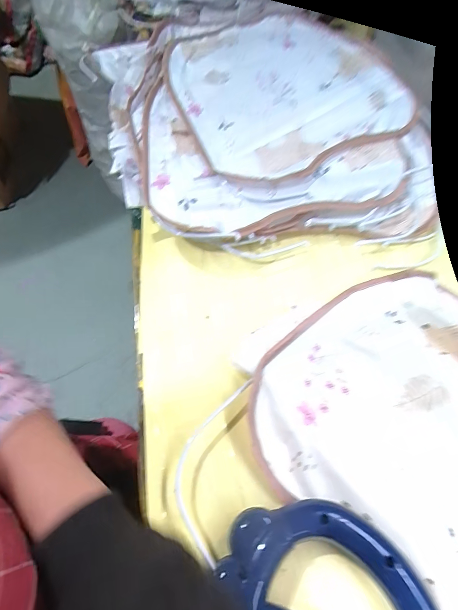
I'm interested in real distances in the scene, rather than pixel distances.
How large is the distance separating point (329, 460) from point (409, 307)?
0.703 feet

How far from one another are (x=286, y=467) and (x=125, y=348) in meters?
0.916

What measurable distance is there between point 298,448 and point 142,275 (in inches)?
10.53

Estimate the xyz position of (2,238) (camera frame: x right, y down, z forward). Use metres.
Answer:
(-0.993, -0.292, 1.415)

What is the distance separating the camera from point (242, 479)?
0.986 feet

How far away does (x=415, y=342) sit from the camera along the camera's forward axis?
0.381 metres

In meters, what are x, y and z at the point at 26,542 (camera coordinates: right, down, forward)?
(-0.147, 0.173, 0.235)

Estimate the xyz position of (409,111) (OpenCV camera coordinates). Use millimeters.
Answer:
(280, -300, 502)

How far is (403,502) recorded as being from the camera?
0.958 ft

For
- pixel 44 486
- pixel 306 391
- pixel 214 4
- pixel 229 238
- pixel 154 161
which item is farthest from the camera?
pixel 214 4

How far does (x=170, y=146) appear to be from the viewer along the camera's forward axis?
46.0cm

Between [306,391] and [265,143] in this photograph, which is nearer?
[306,391]

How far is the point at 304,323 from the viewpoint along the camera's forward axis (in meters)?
0.371

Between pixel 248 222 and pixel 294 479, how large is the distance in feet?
0.964

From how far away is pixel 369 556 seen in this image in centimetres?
25.3

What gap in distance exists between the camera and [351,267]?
42.8 centimetres

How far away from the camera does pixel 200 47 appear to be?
0.545 meters

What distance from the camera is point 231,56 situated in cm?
53.9

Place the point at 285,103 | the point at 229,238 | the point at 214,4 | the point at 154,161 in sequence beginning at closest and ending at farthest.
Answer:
the point at 229,238, the point at 154,161, the point at 285,103, the point at 214,4

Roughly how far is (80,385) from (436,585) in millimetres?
1014

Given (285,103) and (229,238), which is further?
(285,103)

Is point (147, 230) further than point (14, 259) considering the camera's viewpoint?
No

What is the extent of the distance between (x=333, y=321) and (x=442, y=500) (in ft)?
0.634
